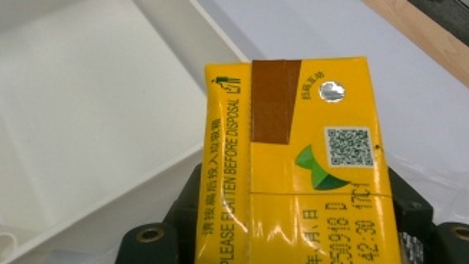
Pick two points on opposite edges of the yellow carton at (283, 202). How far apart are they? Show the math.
Physical size ≈ 4.6 cm
Endpoints: (200, 204), (390, 200)
Size in the image = √((390 − 200)² + (204 − 200)²) = 190 px
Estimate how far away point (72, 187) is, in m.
0.26
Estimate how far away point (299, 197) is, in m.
0.07
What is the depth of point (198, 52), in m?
0.28
